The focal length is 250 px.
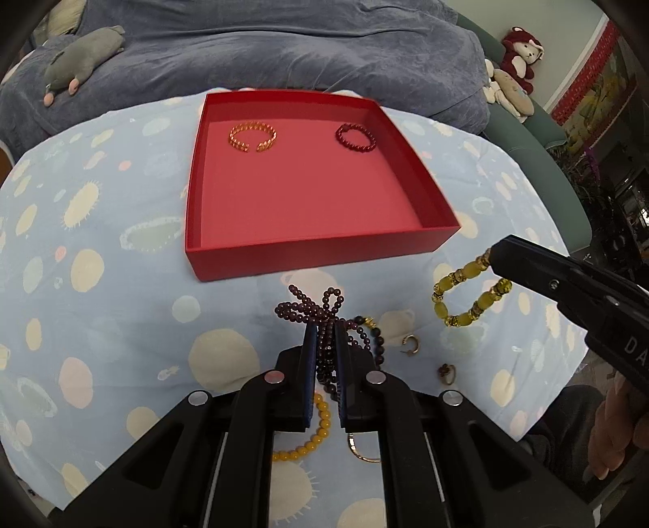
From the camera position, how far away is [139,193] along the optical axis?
204mm

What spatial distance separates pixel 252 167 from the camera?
0.829ft

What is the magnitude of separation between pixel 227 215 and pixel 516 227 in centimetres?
45.6

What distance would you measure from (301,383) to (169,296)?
0.15 metres

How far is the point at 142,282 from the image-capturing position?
169 millimetres

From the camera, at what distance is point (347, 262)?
22.2 centimetres

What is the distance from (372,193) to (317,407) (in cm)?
22.6

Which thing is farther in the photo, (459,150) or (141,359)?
(459,150)

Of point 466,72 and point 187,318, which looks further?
point 466,72

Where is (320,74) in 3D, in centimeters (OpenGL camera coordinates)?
(-1.4, 61.8, -64.2)

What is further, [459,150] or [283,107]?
[459,150]

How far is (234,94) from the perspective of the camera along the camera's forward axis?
25.1cm

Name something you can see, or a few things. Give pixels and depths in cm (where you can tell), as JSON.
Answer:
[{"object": "yellow bracelet", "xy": [467, 297]}, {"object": "tray", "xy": [316, 254], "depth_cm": 19.2}, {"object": "gold cuff", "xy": [252, 136], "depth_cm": 27.7}, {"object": "cloth", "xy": [101, 317]}, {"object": "purple strand", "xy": [312, 309]}]

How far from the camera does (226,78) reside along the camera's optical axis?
0.56 meters

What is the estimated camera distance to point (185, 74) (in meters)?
0.50

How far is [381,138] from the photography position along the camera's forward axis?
0.31 metres

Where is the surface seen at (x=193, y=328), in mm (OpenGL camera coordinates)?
(-101, -49, -167)

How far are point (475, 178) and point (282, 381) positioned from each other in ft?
1.49
